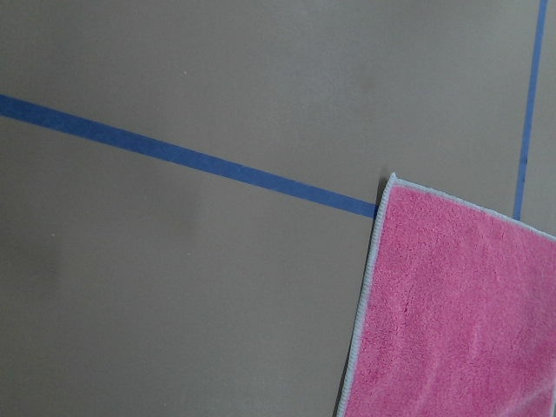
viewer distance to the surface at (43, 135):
20 cm
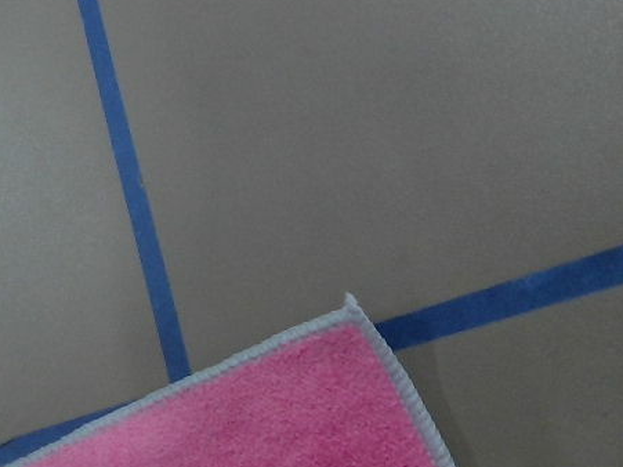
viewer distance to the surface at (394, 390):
20 cm
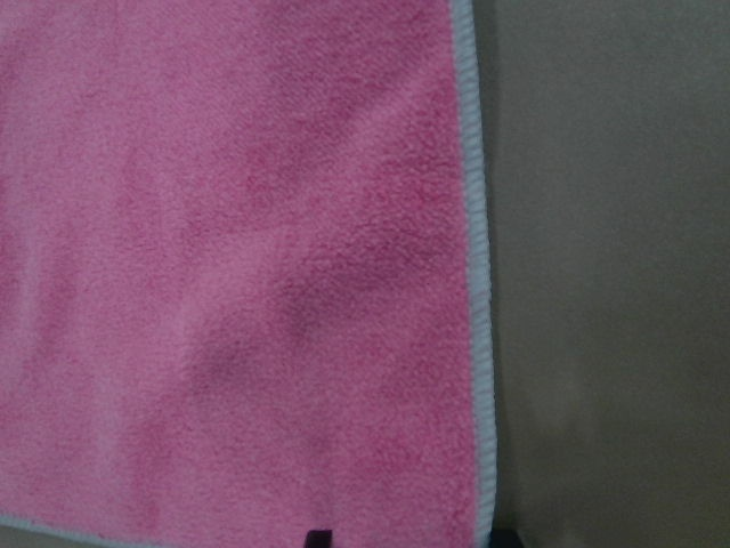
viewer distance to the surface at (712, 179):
13 cm
